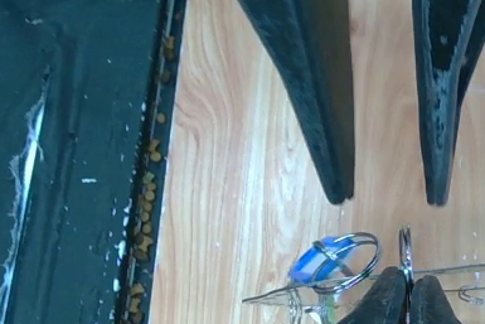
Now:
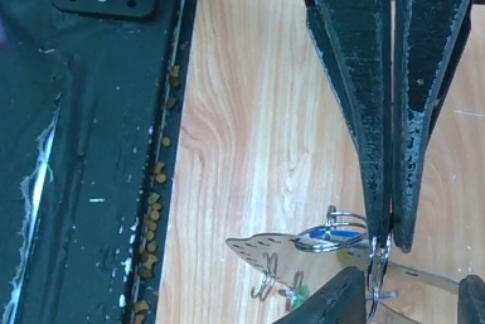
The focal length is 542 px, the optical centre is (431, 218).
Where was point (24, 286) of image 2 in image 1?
[17, 269]
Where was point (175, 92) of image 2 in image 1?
[170, 65]
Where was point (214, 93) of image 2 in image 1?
[209, 67]
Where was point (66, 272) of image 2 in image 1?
[58, 255]
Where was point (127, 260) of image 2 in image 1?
[121, 243]
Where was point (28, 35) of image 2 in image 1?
[14, 5]
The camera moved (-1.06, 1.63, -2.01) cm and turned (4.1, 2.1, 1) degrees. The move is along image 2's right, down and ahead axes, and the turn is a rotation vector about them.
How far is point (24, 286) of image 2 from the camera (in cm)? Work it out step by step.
Same point in image 1: (17, 269)
Lens distortion: too large to triangulate
Depth ≈ 34.2 cm
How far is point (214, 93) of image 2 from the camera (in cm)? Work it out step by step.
Same point in image 1: (209, 67)
Lens distortion: small
Without the rotation = (209, 67) rotated by (-4.1, -2.1, -1) degrees = (187, 110)
Shift in x = 187 - 214 = -27 px
Pixels from centre = 187 - 431 = -244 px
Depth = (focal length * move right - pixels from centre * move ahead) / shift = (542 * (-1.06) - (-244) * (-2.01)) / (-27) = (-574.52 - 490.44) / (-27) = -1064.96 / (-27) = 39.4 cm
